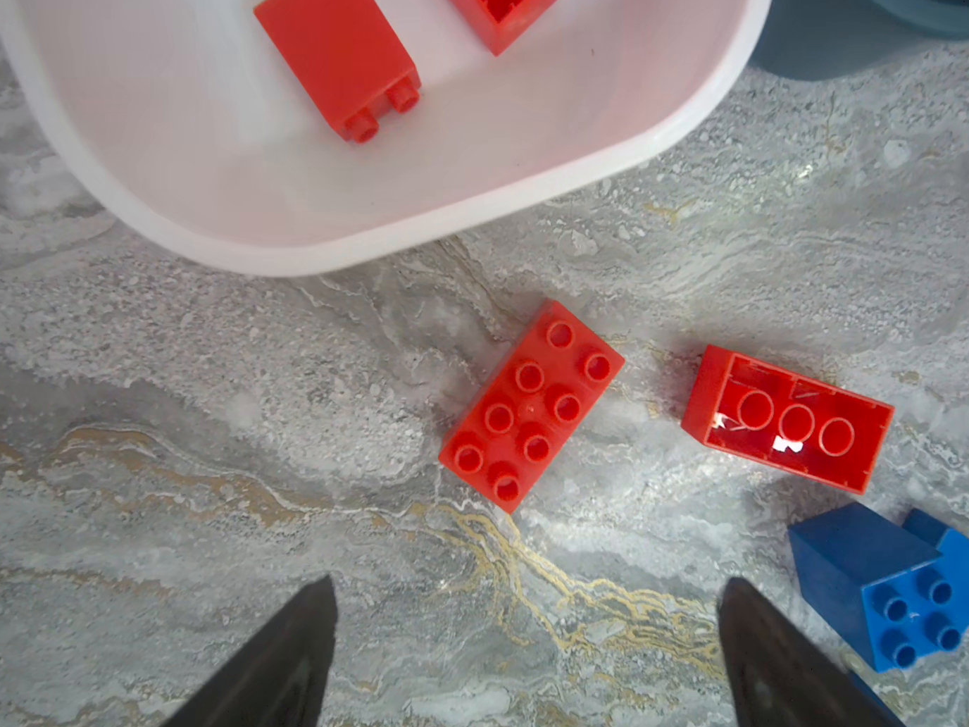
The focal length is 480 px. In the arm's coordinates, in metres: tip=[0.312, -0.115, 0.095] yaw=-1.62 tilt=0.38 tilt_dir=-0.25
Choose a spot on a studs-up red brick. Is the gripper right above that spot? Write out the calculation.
Studs-up red brick: at (530, 406)
Going straight down, the gripper lands at: (507, 479)
Offset right in the picture ≈ 0.008 m
Offset up in the picture ≈ 0.022 m
Picture right, in the arm's axes = (cos(yaw), sin(yaw)) = (cos(-1.62), sin(-1.62)) = (-0.049, -0.999)
Picture up, in the arm's axes = (-sin(yaw), cos(yaw)) = (0.999, -0.049)
Move = offset right * picture right + offset up * picture up = 0.008 * (-0.049, -0.999) + 0.022 * (0.999, -0.049) = (0.022, -0.009) m
Target = tip + move = (0.312, -0.115) + (0.022, -0.009) = (0.334, -0.124) m
Length of the move = sqrt(0.022^2 + (-0.009)^2) = 0.024 m
Lined up (within 0.02 m)? 0.024 >= 0.02, so no
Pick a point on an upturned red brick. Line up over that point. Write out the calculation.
Upturned red brick: at (787, 420)
Going straight down, the gripper lands at: (507, 479)
Offset right in the picture ≈ 0.099 m
Offset up in the picture ≈ 0.016 m
Picture right, in the arm's axes = (cos(yaw), sin(yaw)) = (cos(-1.62), sin(-1.62)) = (-0.049, -0.999)
Picture up, in the arm's axes = (-sin(yaw), cos(yaw)) = (0.999, -0.049)
Move = offset right * picture right + offset up * picture up = 0.099 * (-0.049, -0.999) + 0.016 * (0.999, -0.049) = (0.011, -0.100) m
Target = tip + move = (0.312, -0.115) + (0.011, -0.100) = (0.323, -0.215) m
Length of the move = sqrt(0.011^2 + (-0.100)^2) = 0.101 m
Already lined up (within 0.02 m)? 0.101 >= 0.02, so no
